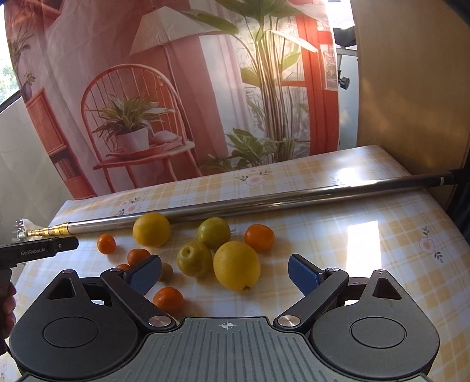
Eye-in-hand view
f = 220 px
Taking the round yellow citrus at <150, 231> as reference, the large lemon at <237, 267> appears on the right side in the photo.
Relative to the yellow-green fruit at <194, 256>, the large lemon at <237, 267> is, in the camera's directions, 0.05 m right, 0.00 m down and 0.03 m back.
